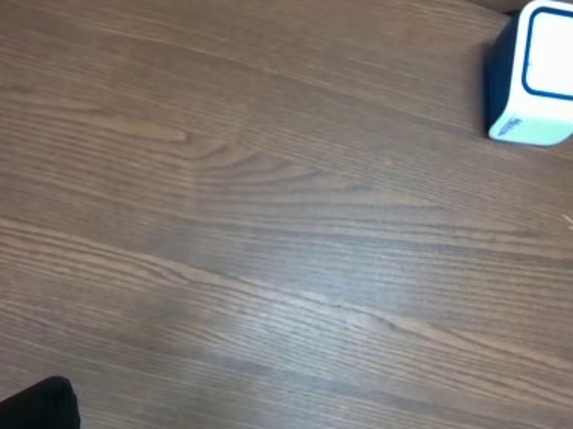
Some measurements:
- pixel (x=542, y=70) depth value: 462 millimeters
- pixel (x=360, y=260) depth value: 467 millimeters
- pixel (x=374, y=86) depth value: 517 millimeters
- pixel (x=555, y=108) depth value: 463 millimeters
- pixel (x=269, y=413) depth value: 422 millimeters
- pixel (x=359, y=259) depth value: 467 millimeters
